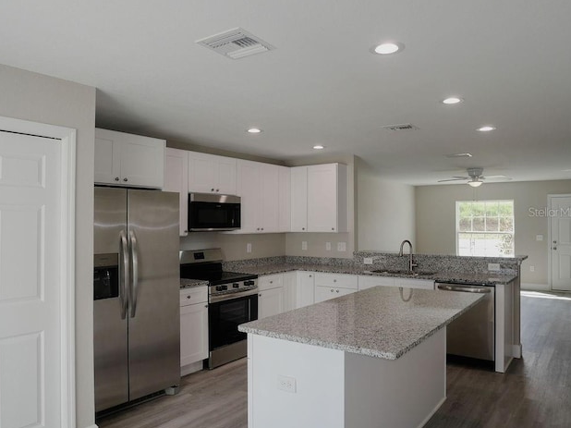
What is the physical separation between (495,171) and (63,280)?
23.3 feet

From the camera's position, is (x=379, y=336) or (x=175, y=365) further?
(x=175, y=365)

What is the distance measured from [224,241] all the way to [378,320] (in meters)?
3.13

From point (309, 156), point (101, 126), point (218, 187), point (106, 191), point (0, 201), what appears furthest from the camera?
point (309, 156)

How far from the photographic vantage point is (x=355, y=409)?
2222 mm

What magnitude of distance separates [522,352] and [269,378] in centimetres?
382

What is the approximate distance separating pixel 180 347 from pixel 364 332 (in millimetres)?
2284

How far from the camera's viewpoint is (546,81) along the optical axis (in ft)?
9.09

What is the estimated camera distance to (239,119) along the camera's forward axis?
3843 mm

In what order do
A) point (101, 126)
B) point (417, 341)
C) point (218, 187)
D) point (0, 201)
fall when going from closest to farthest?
point (417, 341) < point (0, 201) < point (101, 126) < point (218, 187)

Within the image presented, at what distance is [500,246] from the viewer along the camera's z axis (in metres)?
9.88

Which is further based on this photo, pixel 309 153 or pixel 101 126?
pixel 309 153

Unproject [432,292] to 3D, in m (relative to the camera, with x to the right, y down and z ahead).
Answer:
(1.17, 0.62, 3.53)

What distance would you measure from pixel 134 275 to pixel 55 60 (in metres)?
1.65

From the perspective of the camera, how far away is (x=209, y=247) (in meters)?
5.19

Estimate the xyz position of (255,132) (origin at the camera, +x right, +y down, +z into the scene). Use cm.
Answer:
(-30, -80, 438)

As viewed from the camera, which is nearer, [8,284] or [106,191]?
[8,284]

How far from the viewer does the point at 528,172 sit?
774 centimetres

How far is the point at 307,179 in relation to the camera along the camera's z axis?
5.90 metres

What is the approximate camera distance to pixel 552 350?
16.4 feet

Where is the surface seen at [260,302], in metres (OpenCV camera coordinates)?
(-0.29, 1.00, 5.02)

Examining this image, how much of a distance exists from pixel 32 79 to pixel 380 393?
8.90 feet

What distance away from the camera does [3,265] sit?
257cm
